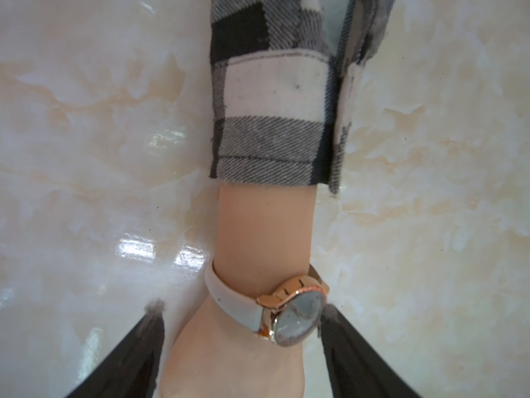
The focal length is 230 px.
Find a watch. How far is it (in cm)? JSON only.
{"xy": [282, 314], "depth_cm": 8.8}
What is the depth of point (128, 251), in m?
0.13
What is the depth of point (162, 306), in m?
0.14
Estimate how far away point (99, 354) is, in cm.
13.6
